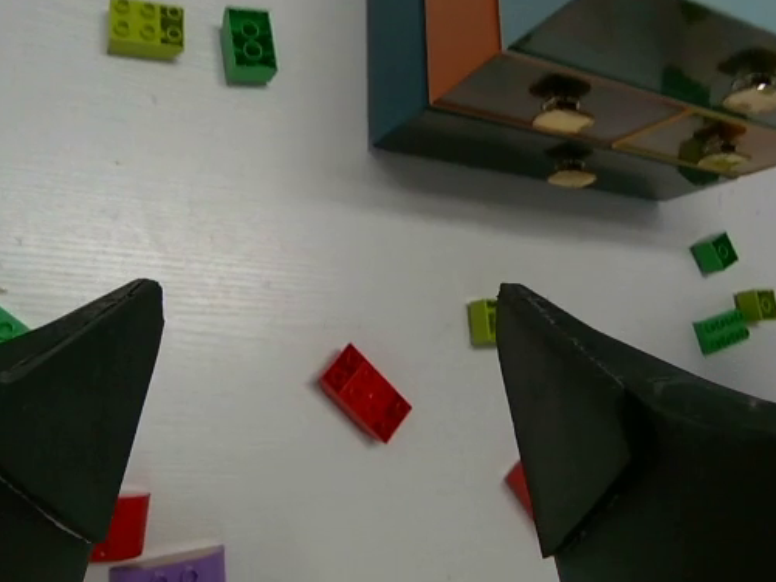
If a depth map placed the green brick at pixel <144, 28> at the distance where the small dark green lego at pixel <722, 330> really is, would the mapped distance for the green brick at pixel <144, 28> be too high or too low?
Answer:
too high
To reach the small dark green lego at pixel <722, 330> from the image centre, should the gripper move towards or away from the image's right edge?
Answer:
towards
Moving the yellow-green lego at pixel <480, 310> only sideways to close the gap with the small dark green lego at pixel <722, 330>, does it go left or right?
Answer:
right
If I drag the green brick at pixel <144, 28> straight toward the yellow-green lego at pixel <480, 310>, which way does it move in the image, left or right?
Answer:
right
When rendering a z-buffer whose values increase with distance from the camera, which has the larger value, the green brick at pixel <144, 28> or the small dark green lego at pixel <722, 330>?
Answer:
the small dark green lego
